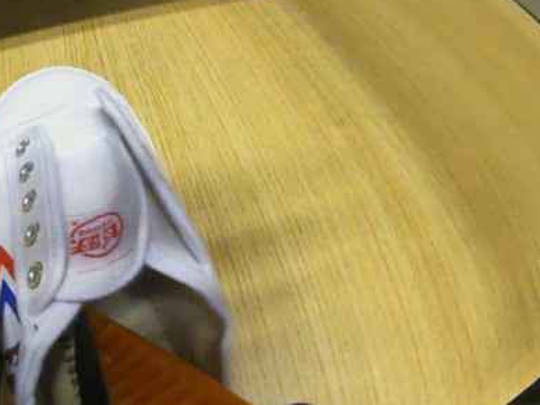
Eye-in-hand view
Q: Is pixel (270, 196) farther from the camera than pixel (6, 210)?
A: Yes.
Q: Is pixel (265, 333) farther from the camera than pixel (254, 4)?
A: No.
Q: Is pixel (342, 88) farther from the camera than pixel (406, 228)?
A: Yes.
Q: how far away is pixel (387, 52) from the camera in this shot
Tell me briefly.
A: Looks like 27.9 cm.
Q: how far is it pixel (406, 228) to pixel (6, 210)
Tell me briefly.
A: 17.4 cm or so.
